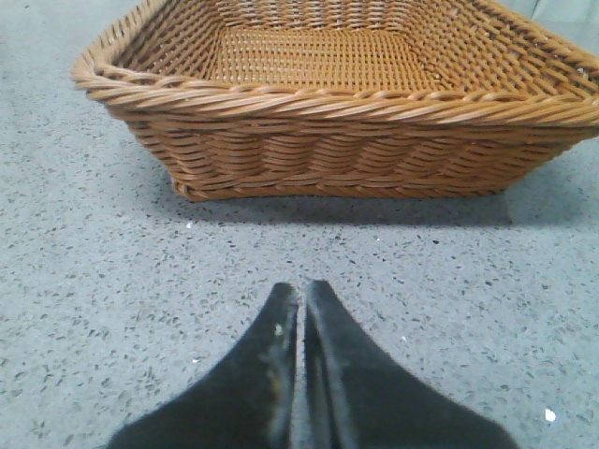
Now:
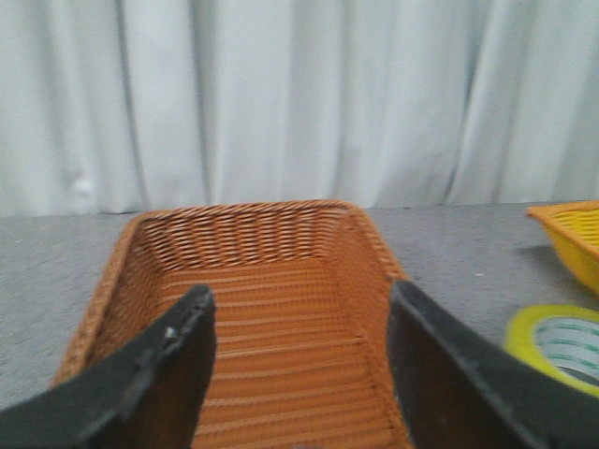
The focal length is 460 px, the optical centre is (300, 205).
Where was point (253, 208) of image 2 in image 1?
out of view
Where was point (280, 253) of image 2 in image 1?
[348, 22]
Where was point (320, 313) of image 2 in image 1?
[392, 65]
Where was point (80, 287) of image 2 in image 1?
hidden
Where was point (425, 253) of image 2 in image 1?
hidden
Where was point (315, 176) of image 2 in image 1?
out of view
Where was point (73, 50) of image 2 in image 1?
out of view
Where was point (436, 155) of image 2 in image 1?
out of view
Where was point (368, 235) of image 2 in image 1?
out of view
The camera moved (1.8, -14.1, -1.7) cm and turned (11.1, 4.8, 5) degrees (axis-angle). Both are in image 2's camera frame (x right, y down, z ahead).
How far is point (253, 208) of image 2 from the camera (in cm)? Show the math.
In image 1: out of view, so can't triangulate
Estimated depth ≈ 48.9 cm
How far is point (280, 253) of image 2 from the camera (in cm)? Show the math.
In image 1: (348, 22)
Lens distortion: small
With the camera's turn undone = (348, 22) rotated by (-11.1, -4.8, -5) degrees = (296, 118)
Shift in y = 118 - 253 = -135 px
Pixels from centre = 118 - 205 = -87 px
Depth = (focal length * move down - pixels from centre * move ahead) / shift = (460 * (-14.1) - (-87) * (-1.7)) / (-135) = (-6486 - 147.9) / (-135) = -6633.9 / (-135) = 49.1 cm
